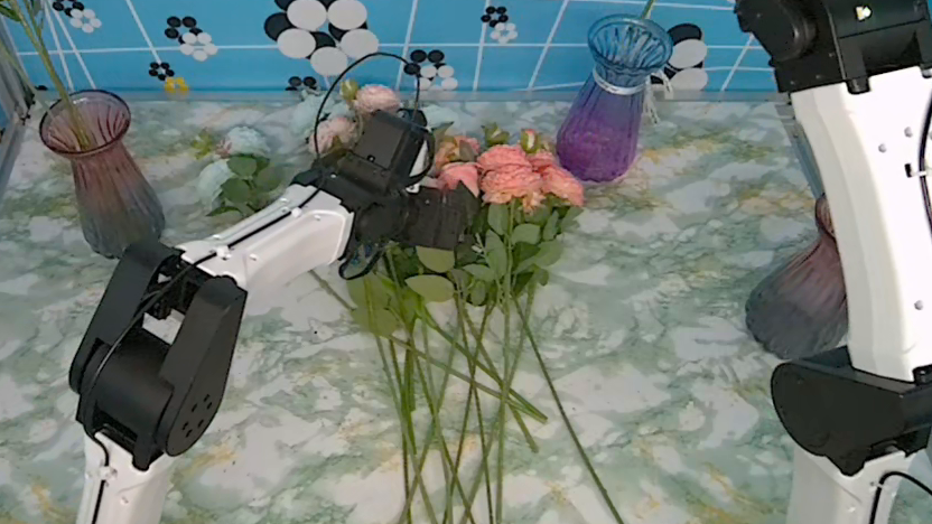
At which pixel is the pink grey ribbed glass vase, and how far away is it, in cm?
(122, 218), 99.2 cm
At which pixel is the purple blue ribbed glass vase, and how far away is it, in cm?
(604, 112), 103.5 cm
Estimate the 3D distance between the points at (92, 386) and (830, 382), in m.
0.481
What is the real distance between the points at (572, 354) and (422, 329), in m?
0.178
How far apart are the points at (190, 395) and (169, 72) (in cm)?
78.2
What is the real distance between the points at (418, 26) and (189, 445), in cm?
75.6
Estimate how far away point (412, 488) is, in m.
0.860
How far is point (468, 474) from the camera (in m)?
0.879
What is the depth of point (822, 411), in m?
0.532
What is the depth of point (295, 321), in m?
0.997
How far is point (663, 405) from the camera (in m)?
0.928
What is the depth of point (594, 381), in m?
0.945
